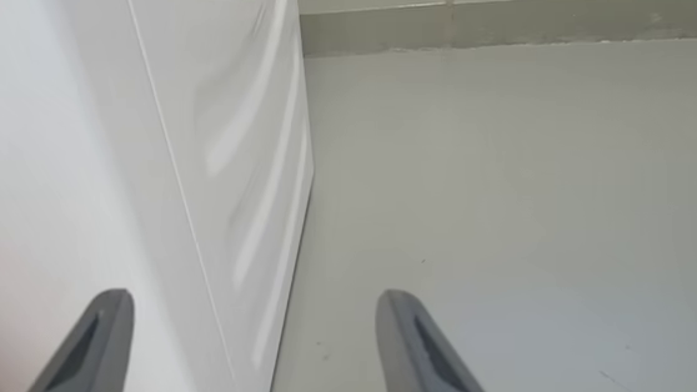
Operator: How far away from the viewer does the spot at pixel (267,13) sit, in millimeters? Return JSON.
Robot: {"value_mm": 463}
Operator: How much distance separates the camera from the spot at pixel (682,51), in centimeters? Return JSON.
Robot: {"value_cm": 92.2}
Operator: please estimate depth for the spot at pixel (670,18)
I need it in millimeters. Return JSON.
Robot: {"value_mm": 915}
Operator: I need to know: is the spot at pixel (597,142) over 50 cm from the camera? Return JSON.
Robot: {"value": true}
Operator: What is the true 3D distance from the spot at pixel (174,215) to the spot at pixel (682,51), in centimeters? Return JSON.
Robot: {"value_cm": 86.0}
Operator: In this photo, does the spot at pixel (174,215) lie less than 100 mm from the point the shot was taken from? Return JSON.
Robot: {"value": false}
